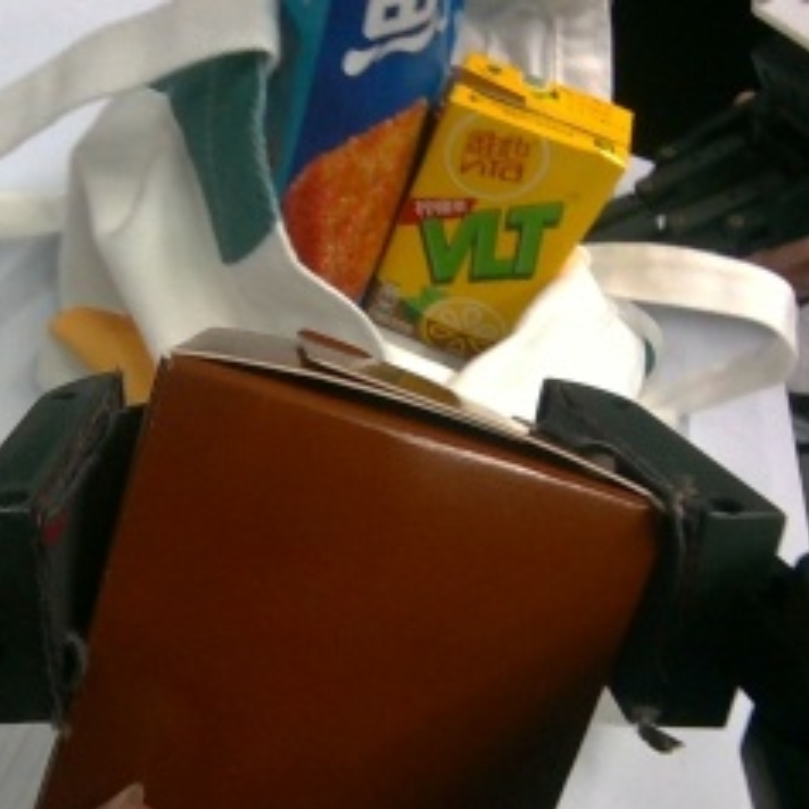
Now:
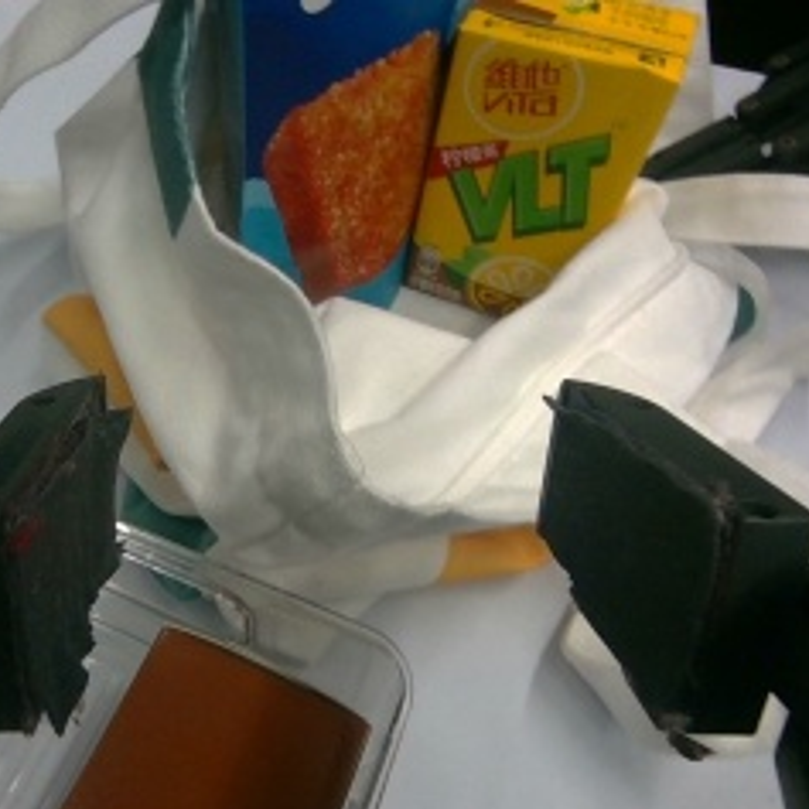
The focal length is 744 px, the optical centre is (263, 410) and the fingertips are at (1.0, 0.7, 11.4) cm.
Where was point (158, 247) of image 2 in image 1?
[204, 269]
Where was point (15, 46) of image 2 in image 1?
[67, 67]
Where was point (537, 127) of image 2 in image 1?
[503, 190]
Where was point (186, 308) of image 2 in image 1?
[234, 328]
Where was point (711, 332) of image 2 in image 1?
[633, 373]
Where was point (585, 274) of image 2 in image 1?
[543, 318]
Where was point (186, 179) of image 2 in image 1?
[266, 213]
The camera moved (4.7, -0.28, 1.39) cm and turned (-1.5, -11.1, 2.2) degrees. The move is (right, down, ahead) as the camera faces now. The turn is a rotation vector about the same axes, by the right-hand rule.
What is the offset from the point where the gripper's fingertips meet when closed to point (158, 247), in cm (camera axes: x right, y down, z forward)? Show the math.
Same point in image 1: (204, 269)
Lens distortion: small
With the camera's turn undone = (204, 269) rotated by (1.5, 11.1, -2.2) degrees = (343, 248)
Shift in x = 343 − 158 = 185 px
Pixels from centre = 343 − 263 = 80 px
Depth = (focal length × move right − pixels from centre × move ahead) ÷ shift = (744 × 4.7 − 80 × 1.39) ÷ 185 = (3496.8 − 111.2) ÷ 185 = 3385.6 ÷ 185 = 18.3 cm
Right of the camera = (x − centre x) × depth ÷ focal length = (158 − 263) × 18.3 ÷ 744 = -2.6 cm
Down from the camera = (y − centre y) × depth ÷ focal length = (247 − 410) × 18.3 ÷ 744 = -4.0 cm
From the fingertips = (right, down, depth) − fingertips = (-2.6, -4.0, 18.3) − (1.0, 0.7, 11.4) = (-3.6, -4.7, 6.9) cm
Would closing now pinch that exact spot? no
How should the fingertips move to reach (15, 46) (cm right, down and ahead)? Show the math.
Same point in image 1: (67, 67)
Lens distortion: small
With the camera's turn undone = (67, 67) rotated by (1.5, 11.1, -2.2) degrees = (201, 60)
Shift in x = 201 − 15 = 186 px
Pixels from centre = 201 − 263 = -62 px
Depth = (focal length × move right − pixels from centre × move ahead) ÷ shift = (744 × 4.7 − (-62) × 1.39) ÷ 186 = (3496.8 − (-86.18)) ÷ 186 = 3582.98 ÷ 186 = 19.3 cm
Right of the camera = (x − centre x) × depth ÷ focal length = (15 − 263) × 19.3 ÷ 744 = -6.4 cm
Down from the camera = (y − centre y) × depth ÷ focal length = (46 − 410) × 19.3 ÷ 744 = -9.4 cm
From the fingertips = (right, down, depth) − fingertips = (-6.4, -9.4, 19.3) − (1.0, 0.7, 11.4) = (-7.4, -10.1, 7.9) cm
Would closing now pinch that exact spot? no
